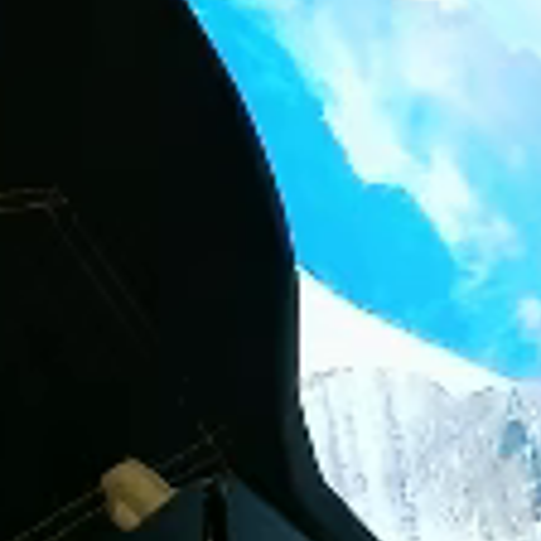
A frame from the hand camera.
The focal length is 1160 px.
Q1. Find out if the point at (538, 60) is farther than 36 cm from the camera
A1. Yes.

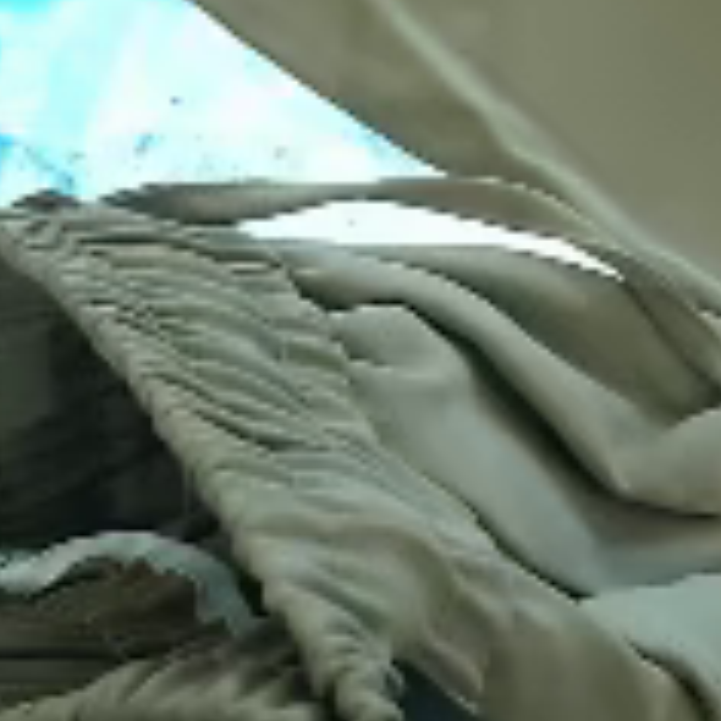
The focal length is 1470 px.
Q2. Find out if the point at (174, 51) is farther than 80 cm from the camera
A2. No.

